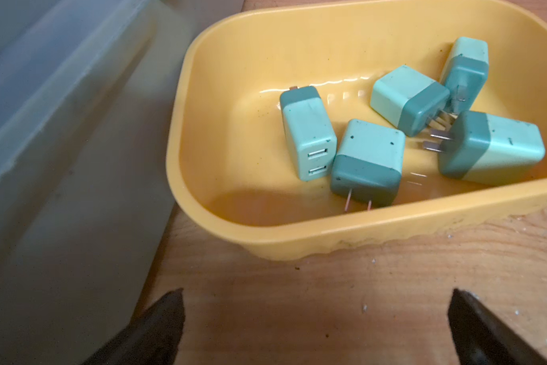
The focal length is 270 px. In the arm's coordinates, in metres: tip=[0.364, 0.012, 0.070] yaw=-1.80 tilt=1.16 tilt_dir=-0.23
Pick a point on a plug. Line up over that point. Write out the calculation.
Plug: pixel (311, 138)
Going straight down, the gripper lands at: (314, 329)
Gap right in the image ≈ -0.001 m
Gap up in the image ≈ 0.085 m
Image right, in the arm's axes = (cos(yaw), sin(yaw)) = (cos(-1.80), sin(-1.80)) = (-0.227, -0.974)
Image up, in the arm's axes = (-sin(yaw), cos(yaw)) = (0.974, -0.227)
Move = gap right × image right + gap up × image up = -0.001 × (-0.227, -0.974) + 0.085 × (0.974, -0.227) = (0.083, -0.018) m
Goal = tip + move = (0.364, 0.012) + (0.083, -0.018) = (0.447, -0.006) m
Distance to move = √(0.083² + (-0.018)²) = 0.085 m
Already lined up (within 0.02 m)? 0.085 ≥ 0.02, so no
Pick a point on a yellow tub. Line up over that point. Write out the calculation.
Yellow tub: pixel (329, 47)
Going straight down, the gripper lands at: (314, 329)
Gap right in the image ≈ 0.014 m
Gap up in the image ≈ 0.183 m
Image right, in the arm's axes = (cos(yaw), sin(yaw)) = (cos(-1.80), sin(-1.80)) = (-0.227, -0.974)
Image up, in the arm's axes = (-sin(yaw), cos(yaw)) = (0.974, -0.227)
Move = gap right × image right + gap up × image up = 0.014 × (-0.227, -0.974) + 0.183 × (0.974, -0.227) = (0.175, -0.055) m
Goal = tip + move = (0.364, 0.012) + (0.175, -0.055) = (0.539, -0.043) m
Distance to move = √(0.175² + (-0.055)²) = 0.183 m
Already lined up (within 0.02 m)? 0.183 ≥ 0.02, so no
